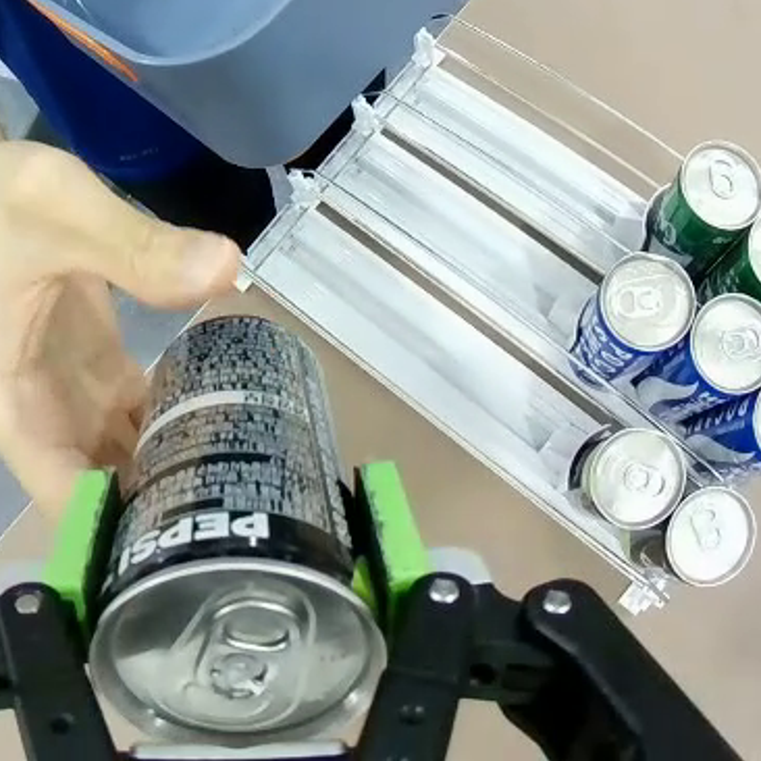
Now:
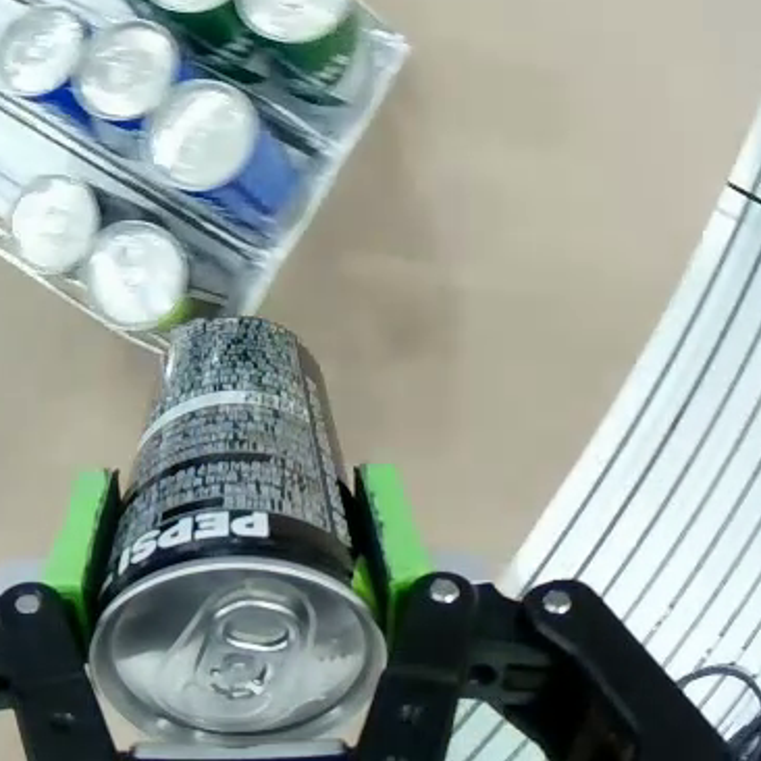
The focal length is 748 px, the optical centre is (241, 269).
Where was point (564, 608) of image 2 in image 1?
on the gripper
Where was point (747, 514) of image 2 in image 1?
out of view
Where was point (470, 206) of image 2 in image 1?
out of view
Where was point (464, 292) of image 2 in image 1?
out of view
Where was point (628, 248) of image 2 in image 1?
out of view
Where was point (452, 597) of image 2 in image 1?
on the gripper
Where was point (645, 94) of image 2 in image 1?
out of view
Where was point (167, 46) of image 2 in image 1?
out of view
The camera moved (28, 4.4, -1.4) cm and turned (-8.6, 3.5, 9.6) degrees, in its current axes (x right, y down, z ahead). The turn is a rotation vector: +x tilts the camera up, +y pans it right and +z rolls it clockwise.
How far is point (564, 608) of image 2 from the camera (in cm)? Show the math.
In image 1: it moves with the camera, so can't triangulate
Depth: about 9.5 cm
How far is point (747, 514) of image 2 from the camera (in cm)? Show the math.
In image 1: out of view, so can't triangulate
Depth: about 47.9 cm
